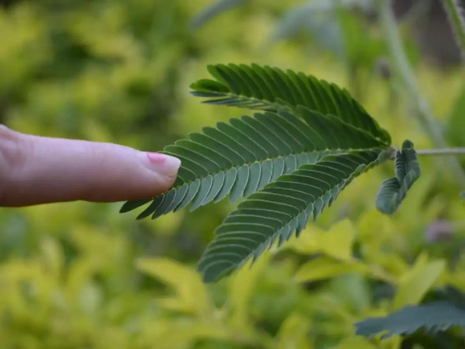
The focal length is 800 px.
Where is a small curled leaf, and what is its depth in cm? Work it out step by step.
Pixel: (400, 180)
Edge pixels: (384, 212), (412, 143)
Apparent size = sqrt((412 - 384)^2 + (212 - 143)^2) = 74 px
True size ≈ 1.6 cm
Depth = focal length * true size / apparent size = 800 * 1.6 / 74 = 17.3 cm
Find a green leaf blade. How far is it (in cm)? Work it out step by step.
Pixel: (284, 94)
Edge pixels: (192, 84), (389, 134)
Apparent size = sqrt((389 - 192)^2 + (134 - 84)^2) = 203 px
True size ≈ 4.8 cm
Depth = focal length * true size / apparent size = 800 * 4.8 / 203 = 18.9 cm
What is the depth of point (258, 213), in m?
0.173
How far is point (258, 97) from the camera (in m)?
0.192
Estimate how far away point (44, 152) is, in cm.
17.5
